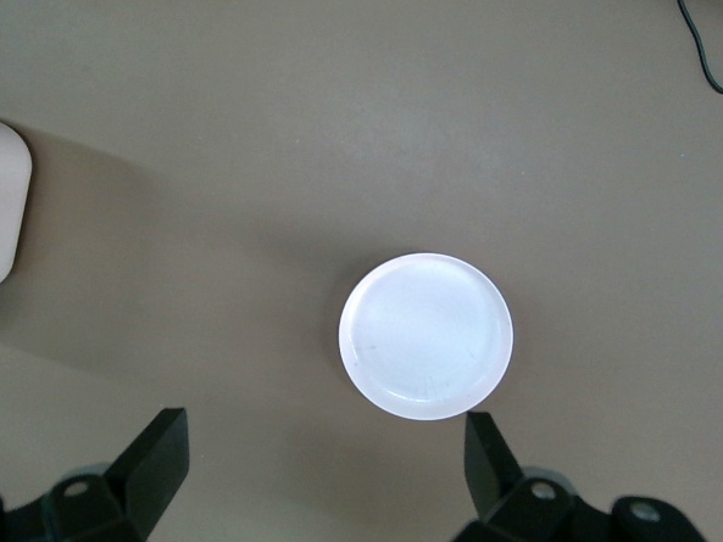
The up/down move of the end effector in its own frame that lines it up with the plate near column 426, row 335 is 7.2 centimetres down.
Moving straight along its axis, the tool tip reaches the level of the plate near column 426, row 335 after 34.3 centimetres.
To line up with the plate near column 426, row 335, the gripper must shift right.
